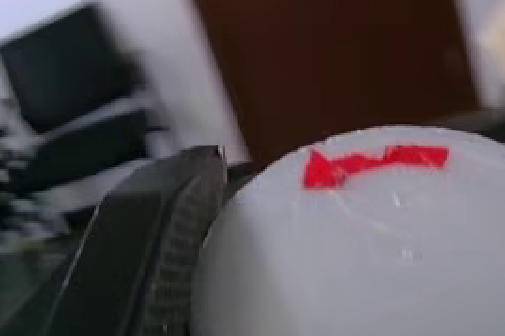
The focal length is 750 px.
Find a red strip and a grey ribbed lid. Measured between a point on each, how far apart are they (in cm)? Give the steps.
Red strip: at (323, 171), depth: about 9.0 cm
Grey ribbed lid: at (415, 335), depth: about 7.2 cm
Difference across the image: about 1.7 cm
Depth difference = 9.0 - 7.2 = 1.8 cm
Straight-line distance = sqrt(difference across the image^2 + depth difference^2) = sqrt(1.7^2 + 1.8^2) = 2.5 cm
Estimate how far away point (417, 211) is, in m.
0.084
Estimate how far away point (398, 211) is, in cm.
8.4
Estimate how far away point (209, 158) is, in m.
0.093
